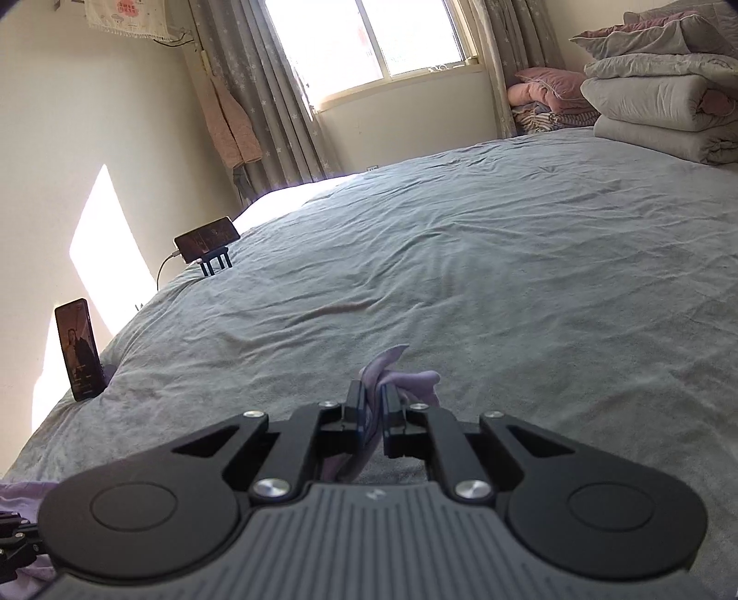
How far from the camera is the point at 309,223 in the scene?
2.861 feet

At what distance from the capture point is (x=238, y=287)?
61.2 centimetres

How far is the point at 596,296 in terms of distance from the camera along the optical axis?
0.283m

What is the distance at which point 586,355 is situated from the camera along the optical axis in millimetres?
228

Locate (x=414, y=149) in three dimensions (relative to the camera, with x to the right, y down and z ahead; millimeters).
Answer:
(304, -1137, 2285)

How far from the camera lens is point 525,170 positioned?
2.482 feet

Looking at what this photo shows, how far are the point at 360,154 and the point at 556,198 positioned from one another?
2047 millimetres

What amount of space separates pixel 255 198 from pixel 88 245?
143.9 cm

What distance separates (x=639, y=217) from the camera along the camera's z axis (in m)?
0.388

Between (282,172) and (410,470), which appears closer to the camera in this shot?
(410,470)

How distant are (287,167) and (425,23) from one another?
1.566 m

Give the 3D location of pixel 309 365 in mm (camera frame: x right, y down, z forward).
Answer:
(-63, 58, 336)

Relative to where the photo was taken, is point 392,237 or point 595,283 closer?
point 595,283

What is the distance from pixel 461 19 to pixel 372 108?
1.022 m

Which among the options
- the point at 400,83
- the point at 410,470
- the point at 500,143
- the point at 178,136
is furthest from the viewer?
the point at 400,83

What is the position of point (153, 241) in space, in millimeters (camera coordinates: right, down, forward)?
(-1149, -346, 1517)

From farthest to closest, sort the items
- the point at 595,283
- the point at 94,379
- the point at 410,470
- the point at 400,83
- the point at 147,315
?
the point at 400,83 > the point at 147,315 > the point at 94,379 > the point at 595,283 > the point at 410,470

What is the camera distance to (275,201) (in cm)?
133.5

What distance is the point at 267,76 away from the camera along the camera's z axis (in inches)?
75.17

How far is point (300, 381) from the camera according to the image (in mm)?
317

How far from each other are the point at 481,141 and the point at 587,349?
240.0 cm

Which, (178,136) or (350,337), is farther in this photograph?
(178,136)

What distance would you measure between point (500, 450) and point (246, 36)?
2.714 meters
